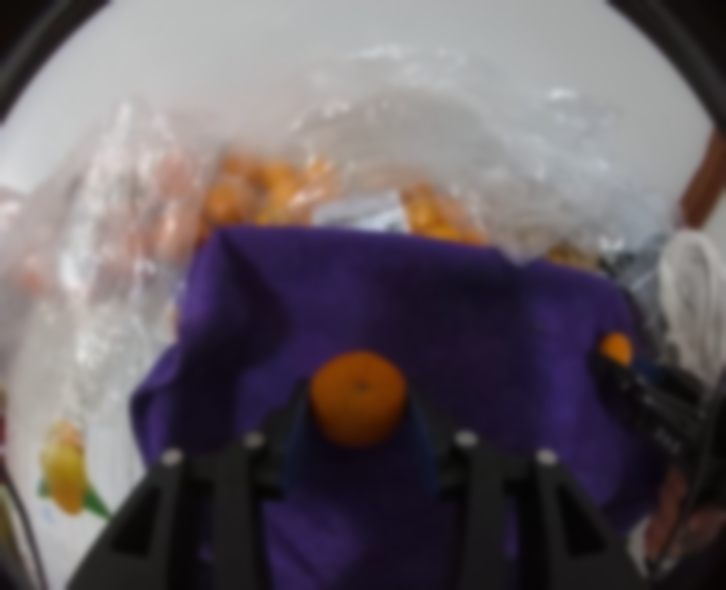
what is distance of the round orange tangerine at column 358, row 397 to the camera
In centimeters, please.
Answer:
Approx. 10.1 cm
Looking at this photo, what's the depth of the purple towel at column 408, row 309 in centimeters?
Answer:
Approx. 16.3 cm
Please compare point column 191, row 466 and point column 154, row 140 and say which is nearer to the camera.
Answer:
Point column 191, row 466
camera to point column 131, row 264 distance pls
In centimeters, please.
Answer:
Approx. 11.8 cm
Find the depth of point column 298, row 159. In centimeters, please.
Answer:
Approx. 14.7 cm
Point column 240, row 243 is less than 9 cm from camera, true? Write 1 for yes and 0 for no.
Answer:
0
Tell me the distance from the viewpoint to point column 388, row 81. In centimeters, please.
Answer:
Approx. 14.1 cm
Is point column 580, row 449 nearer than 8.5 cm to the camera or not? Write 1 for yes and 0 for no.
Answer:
0
